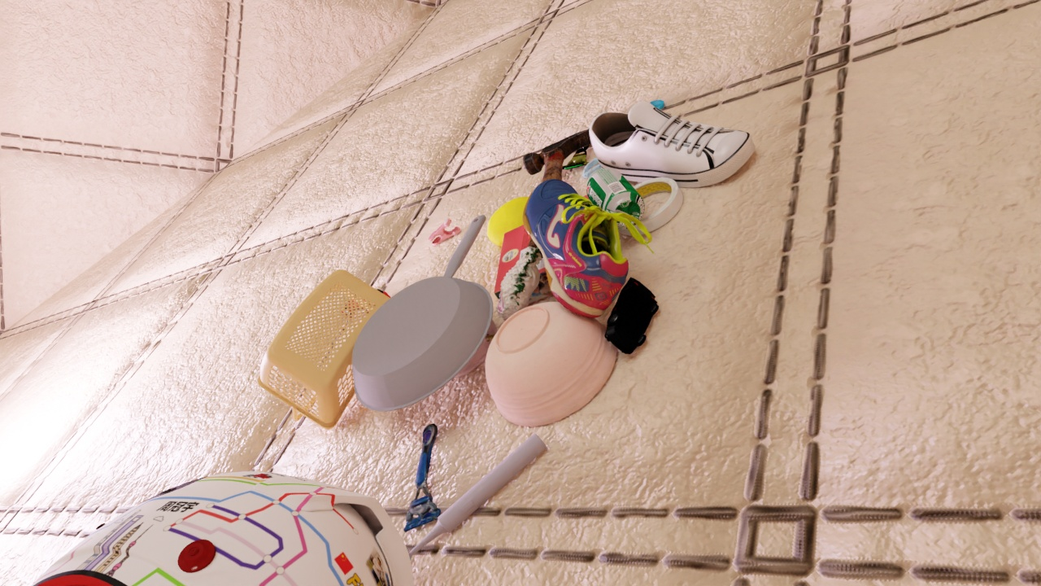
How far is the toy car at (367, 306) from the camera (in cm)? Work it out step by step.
Opposite edges: (343, 300), (388, 299)
Actual size ≈ 7.2 cm
Apparent size = √((388 - 343)² + (300 - 299)²) = 45 px
Focal length ≈ 750 px
Depth = focal length × actual size / apparent size = 750 × 7.2 / 45 = 120.0 cm
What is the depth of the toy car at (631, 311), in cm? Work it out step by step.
Opposite edges: (646, 287), (617, 349)
Actual size ≈ 7.3 cm
Apparent size = √((646 - 617)² + (349 - 287)²) = 68 px
Depth = focal length × actual size / apparent size = 750 × 7.3 / 68 = 80.5 cm
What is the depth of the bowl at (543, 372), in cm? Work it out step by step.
Opposite edges: (484, 362), (616, 362)
Actual size ≈ 14.3 cm
Apparent size = 616 - 484 = 132 px
Depth = focal length × actual size / apparent size = 750 × 14.3 / 132 = 81.2 cm
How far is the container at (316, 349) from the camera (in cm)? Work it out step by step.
Opposite edges: (365, 282), (292, 407)
Actual size ≈ 20.0 cm
Apparent size = √((365 - 292)² + (407 - 282)²) = 145 px
Depth = focal length × actual size / apparent size = 750 × 20.0 / 145 = 103.4 cm
